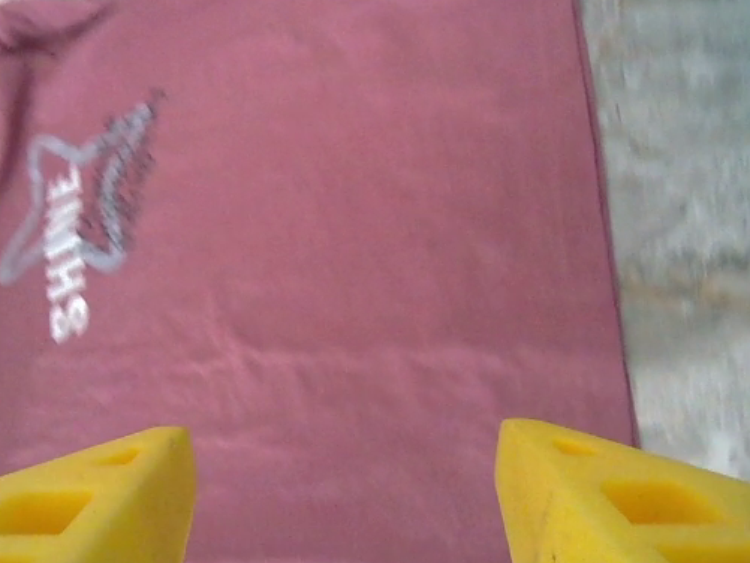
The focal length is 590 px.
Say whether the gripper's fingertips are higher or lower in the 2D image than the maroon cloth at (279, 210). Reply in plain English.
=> The gripper's fingertips are lower in the 2D image.
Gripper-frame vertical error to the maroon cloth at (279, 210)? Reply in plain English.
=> You'd move 0.072 m down.
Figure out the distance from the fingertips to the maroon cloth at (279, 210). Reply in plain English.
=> That's about 0.277 m.
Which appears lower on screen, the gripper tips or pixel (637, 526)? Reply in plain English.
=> Pixel (637, 526) is lower in the picture.
